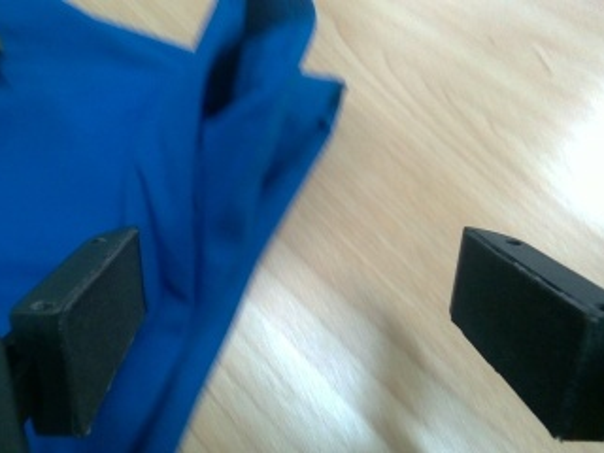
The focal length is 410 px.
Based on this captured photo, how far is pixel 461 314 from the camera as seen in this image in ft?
0.32

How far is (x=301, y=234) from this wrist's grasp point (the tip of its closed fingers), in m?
0.02

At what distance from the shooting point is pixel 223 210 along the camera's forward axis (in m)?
0.11

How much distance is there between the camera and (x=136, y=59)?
0.521 feet

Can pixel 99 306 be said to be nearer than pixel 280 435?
Yes

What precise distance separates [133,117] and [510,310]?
0.13 meters

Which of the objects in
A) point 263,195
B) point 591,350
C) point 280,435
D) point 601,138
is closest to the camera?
point 591,350

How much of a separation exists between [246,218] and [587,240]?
0.12 meters

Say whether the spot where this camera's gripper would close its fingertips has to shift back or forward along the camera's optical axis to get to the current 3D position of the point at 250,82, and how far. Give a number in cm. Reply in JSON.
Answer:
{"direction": "forward", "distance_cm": 1.9}

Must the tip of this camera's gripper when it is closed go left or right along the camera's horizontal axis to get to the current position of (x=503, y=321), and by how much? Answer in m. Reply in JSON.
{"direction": "right", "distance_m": 0.041}

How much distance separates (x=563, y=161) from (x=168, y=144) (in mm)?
148

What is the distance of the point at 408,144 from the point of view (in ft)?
0.53

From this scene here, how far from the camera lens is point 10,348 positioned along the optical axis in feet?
0.19

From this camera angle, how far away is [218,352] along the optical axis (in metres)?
0.11

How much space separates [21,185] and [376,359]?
11.3 cm

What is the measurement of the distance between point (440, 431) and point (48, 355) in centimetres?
9.7

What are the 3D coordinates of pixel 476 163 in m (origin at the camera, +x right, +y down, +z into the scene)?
(0.065, -0.024, 0.162)

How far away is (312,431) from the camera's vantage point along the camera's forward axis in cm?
10.5

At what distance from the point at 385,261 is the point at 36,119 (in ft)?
0.41

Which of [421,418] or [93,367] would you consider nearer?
[93,367]

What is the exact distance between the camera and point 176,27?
0.18 meters

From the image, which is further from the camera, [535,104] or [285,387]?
[535,104]

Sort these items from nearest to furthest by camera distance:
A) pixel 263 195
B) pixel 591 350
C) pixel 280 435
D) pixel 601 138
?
pixel 591 350 < pixel 280 435 < pixel 263 195 < pixel 601 138

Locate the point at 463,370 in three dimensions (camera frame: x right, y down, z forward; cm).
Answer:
(4.5, 4.1, 11.9)

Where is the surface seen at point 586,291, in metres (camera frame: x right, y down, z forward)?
(0.045, 0.010, 0.070)

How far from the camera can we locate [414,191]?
15.1 cm

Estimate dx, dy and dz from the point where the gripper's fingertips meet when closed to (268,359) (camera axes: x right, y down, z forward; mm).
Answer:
(-7, 28, 0)
